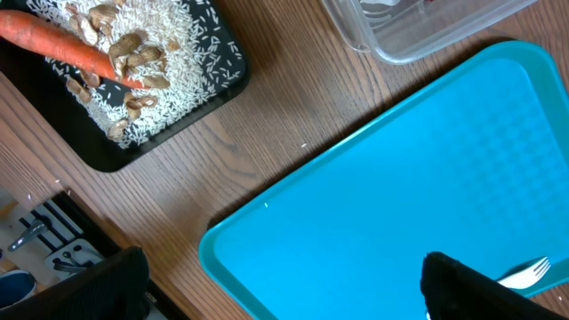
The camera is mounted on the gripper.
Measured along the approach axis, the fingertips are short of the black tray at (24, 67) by 21.3 centimeters.
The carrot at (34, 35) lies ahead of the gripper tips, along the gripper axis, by 19.8 centimeters.
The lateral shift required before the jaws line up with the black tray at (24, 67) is 24.9 centimeters left.
